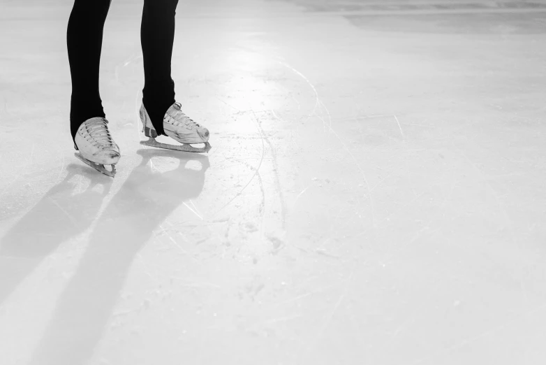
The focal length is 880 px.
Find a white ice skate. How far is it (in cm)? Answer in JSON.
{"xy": [176, 131], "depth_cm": 311.7}
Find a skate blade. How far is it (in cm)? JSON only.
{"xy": [176, 147], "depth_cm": 316.4}
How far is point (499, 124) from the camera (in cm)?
346.3
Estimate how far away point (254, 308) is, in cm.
226.4
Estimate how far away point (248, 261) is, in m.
2.434
